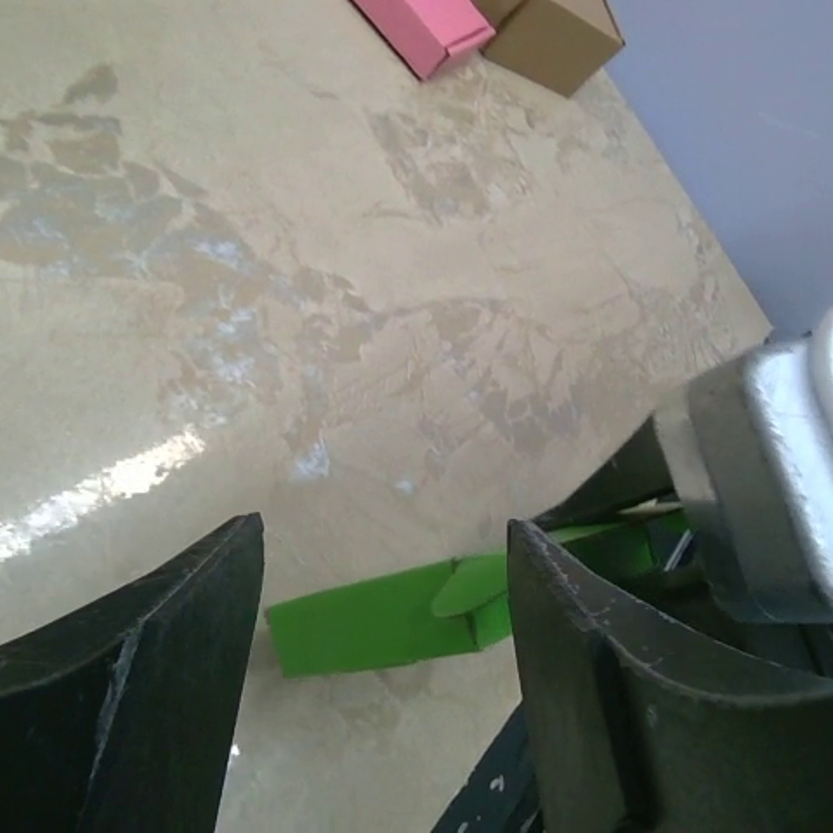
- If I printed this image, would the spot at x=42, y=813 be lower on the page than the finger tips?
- yes
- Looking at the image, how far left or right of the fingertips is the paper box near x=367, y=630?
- 0.7cm left
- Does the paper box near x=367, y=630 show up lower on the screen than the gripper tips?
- yes
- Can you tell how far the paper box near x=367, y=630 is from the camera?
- 19.1cm
